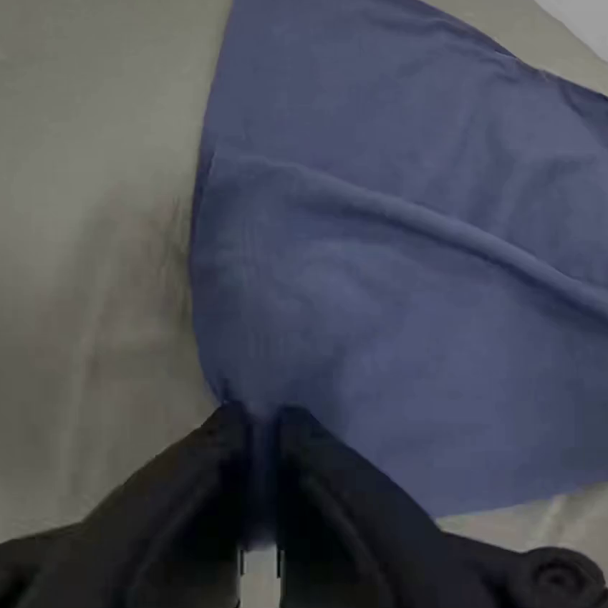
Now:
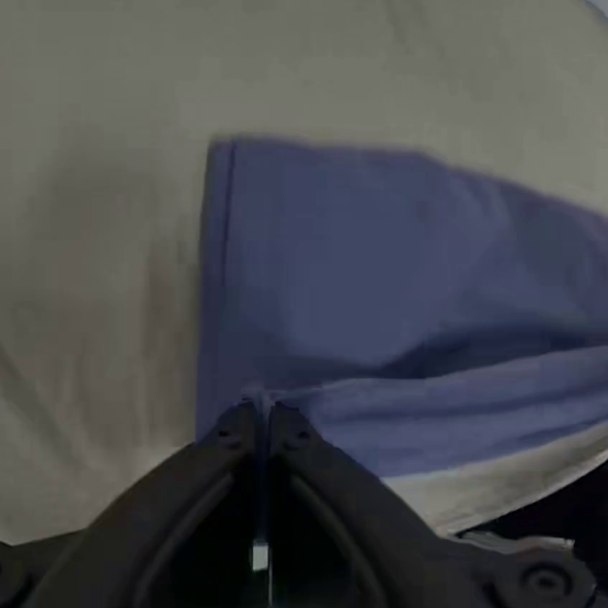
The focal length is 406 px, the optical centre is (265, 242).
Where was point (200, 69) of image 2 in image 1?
[172, 302]
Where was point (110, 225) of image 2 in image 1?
hidden
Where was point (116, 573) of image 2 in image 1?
on the gripper
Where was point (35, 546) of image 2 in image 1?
on the gripper
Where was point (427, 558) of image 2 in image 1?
on the gripper
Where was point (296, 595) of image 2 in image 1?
on the gripper
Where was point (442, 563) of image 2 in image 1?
on the gripper
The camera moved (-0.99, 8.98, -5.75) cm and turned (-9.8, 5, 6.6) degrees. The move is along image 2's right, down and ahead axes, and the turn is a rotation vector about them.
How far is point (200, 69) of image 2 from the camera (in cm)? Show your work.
Match in image 1: (172, 302)
Lens distortion: too large to triangulate
Estimated depth ≈ 19.2 cm
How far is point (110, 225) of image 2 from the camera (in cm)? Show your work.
Match in image 1: hidden, so can't triangulate
Estimated depth ≈ 14.9 cm
